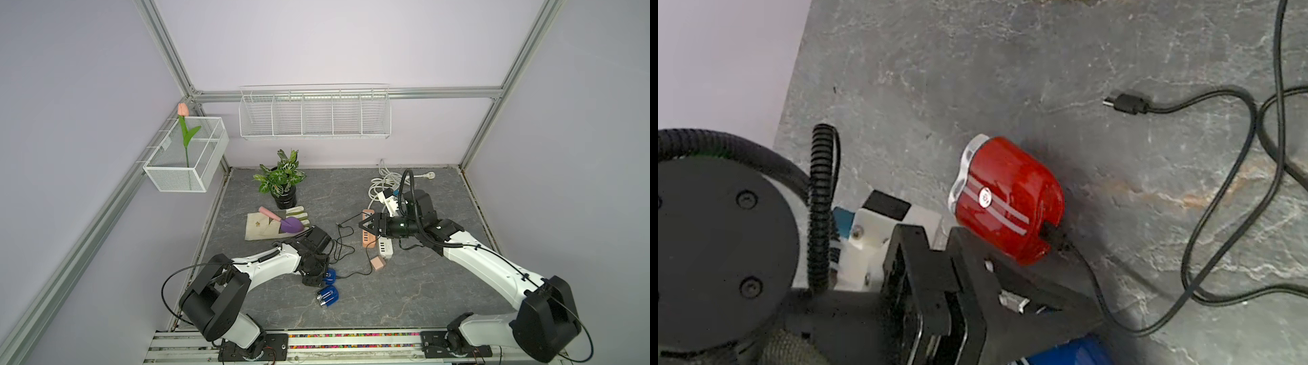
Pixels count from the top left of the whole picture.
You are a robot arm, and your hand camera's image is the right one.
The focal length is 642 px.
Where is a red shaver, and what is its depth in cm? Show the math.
Location: (1006, 200)
Edge pixels: (960, 166), (1051, 227)
Span in the image = √((1051 - 960)² + (227 - 166)²) = 110 px
True span ≈ 6.3 cm
Depth = focal length × true span / span in the image = 642 × 6.3 / 110 = 36.8 cm
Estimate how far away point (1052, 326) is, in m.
0.276
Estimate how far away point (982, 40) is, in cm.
43.7
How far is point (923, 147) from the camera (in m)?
0.468
